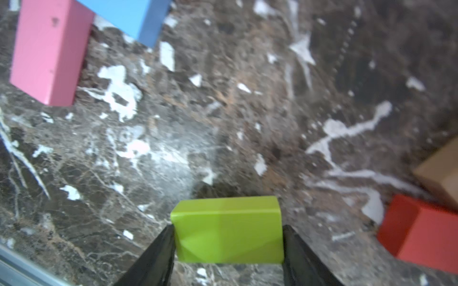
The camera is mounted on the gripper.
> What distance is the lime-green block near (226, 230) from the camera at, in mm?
86
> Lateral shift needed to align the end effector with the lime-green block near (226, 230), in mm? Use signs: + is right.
-1
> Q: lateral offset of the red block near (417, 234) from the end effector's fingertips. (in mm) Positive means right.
96
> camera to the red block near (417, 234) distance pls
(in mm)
81
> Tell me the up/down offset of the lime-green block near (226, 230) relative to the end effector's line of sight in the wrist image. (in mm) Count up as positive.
11
